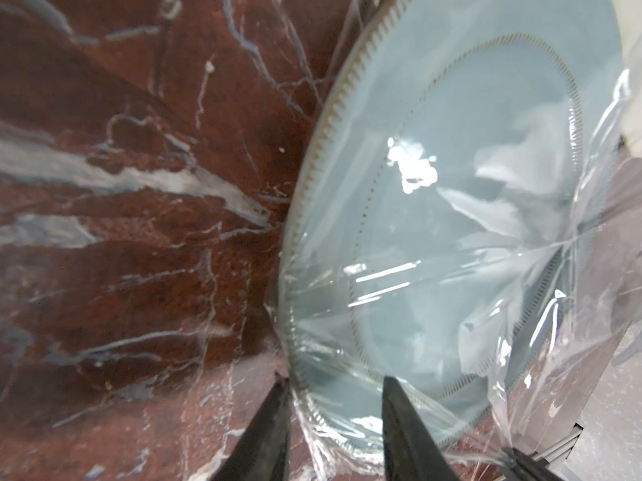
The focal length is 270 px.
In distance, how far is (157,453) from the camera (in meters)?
0.102

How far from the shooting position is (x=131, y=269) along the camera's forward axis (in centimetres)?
7.9

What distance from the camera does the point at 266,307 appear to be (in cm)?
10.3

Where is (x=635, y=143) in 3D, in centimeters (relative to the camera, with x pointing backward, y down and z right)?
(-18.4, -6.7, 23.2)

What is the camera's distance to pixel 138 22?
64mm

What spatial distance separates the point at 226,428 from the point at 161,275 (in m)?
0.069

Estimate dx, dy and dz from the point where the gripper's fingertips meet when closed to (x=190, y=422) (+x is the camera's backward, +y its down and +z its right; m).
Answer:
(-0.008, 0.013, -0.054)

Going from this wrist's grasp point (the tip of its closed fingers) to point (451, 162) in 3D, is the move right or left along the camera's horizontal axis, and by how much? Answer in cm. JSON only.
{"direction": "right", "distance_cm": 4.4}

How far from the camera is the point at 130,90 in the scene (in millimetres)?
67

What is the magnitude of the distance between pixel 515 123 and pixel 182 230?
0.435 feet

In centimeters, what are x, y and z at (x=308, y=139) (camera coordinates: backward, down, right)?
(-9.0, -3.2, -0.4)

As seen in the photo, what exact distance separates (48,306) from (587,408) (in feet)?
2.899

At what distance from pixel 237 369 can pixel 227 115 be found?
0.085 meters

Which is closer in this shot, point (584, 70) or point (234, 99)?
point (234, 99)

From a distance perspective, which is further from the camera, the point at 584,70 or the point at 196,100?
the point at 584,70

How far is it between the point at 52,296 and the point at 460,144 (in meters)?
0.132

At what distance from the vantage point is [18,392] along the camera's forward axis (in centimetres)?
7.7

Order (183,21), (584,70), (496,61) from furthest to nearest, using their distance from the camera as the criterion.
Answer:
(584,70)
(496,61)
(183,21)

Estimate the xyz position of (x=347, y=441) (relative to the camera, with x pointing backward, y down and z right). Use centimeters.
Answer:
(-12.2, 8.5, 1.2)

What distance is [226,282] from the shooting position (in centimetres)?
9.3

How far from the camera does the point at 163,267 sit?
3.26 inches

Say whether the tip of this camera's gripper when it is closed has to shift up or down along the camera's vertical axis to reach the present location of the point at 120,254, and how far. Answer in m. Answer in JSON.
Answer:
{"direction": "up", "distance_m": 0.046}

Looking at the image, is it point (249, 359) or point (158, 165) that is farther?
point (249, 359)

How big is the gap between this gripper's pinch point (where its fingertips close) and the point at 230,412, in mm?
47

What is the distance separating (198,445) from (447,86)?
0.507 ft

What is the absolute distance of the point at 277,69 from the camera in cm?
8.0

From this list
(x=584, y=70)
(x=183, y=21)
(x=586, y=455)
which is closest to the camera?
(x=183, y=21)
